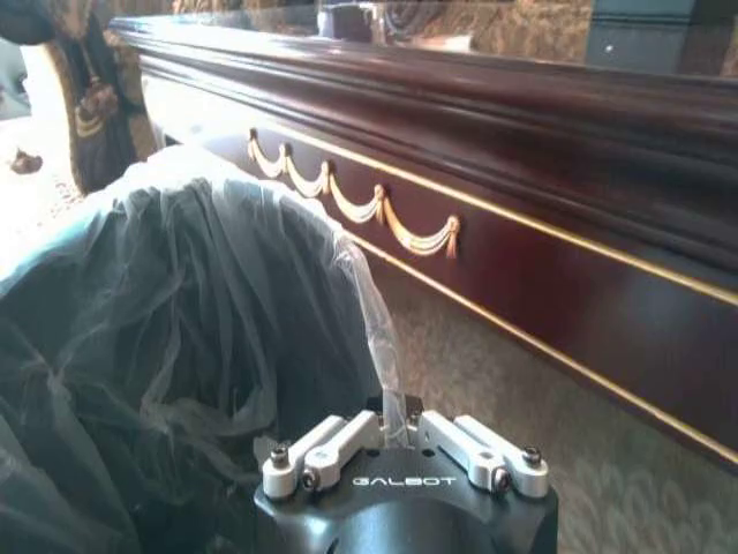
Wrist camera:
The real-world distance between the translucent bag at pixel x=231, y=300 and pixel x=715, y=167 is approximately 30 cm.
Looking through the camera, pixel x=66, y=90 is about 124 cm away.
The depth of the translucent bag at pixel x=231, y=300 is 22 cm.
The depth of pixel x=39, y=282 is 18 cm.
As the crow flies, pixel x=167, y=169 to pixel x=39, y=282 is 7 cm.
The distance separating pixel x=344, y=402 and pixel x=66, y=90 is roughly 153 cm.
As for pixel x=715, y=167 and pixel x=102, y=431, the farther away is pixel x=715, y=167.
